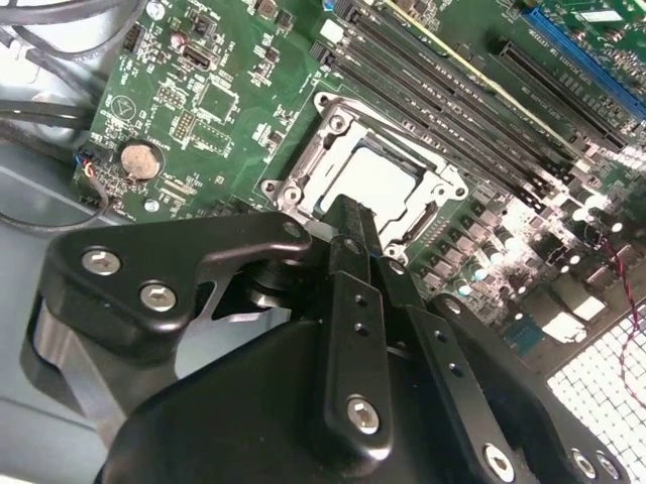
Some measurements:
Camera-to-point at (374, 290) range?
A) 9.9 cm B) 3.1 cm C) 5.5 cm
A) 9.9 cm
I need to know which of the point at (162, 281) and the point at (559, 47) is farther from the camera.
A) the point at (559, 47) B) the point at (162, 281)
A) the point at (559, 47)
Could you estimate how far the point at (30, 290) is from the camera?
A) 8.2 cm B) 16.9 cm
B) 16.9 cm
